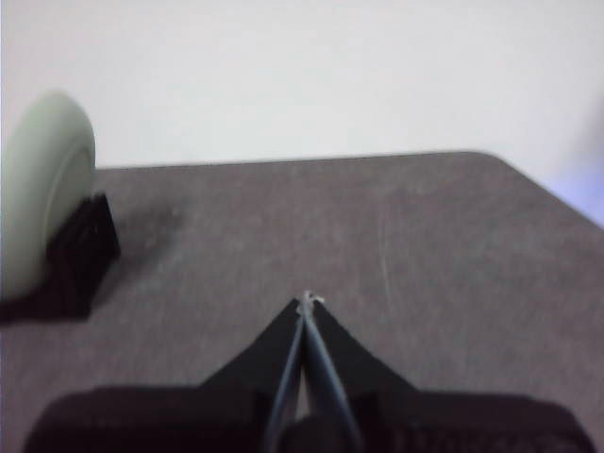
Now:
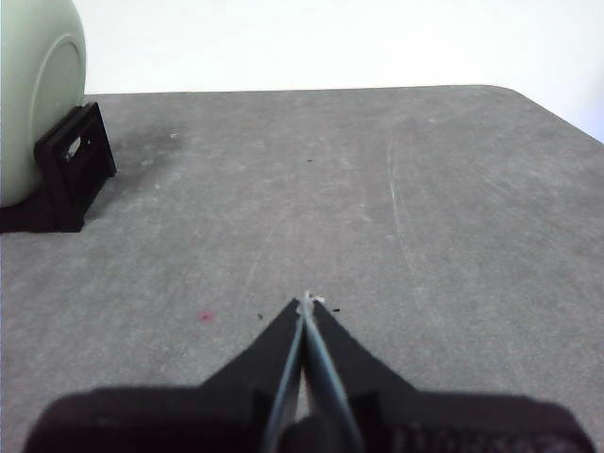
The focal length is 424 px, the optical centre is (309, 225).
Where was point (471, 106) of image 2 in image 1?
[456, 174]
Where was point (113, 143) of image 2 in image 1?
[118, 223]
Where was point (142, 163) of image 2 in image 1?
[146, 244]
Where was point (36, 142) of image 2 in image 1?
[48, 242]
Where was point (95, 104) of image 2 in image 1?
[103, 195]
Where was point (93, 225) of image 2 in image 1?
[100, 312]
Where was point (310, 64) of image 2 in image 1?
[304, 136]
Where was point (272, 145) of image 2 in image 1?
[269, 221]
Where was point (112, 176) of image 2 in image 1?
[117, 259]
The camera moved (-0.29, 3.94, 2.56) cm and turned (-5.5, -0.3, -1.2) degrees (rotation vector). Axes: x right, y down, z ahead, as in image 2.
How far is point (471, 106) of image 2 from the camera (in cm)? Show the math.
In image 1: (456, 174)
Lens distortion: small
Corrected for the turn = (456, 174) rotated by (5.5, 0.3, 1.2) degrees = (462, 135)
Parallax in y = 135 - 106 = 29 px
Pixels from centre = 135 - 225 = -90 px
Depth = (focal length × move down - pixels from centre × move ahead) / parallax = (424 × 3.94 - (-90) × 2.56) / 29 = (1670.56 - (-230.4)) / 29 = 1900.96 / 29 = 65.6 cm
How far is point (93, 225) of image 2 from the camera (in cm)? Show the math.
In image 1: (100, 312)
Lens distortion: small
Corrected for the turn = (100, 312) rotated by (5.5, 0.3, 1.2) degrees = (104, 266)
Parallax in y = 266 - 225 = 41 px
Pixels from centre = 266 - 225 = 41 px
Depth = (focal length × move down - pixels from centre × move ahead) / parallax = (424 × 3.94 - 41 × 2.56) / 41 = (1670.56 - 104.96) / 41 = 1565.6 / 41 = 38.2 cm
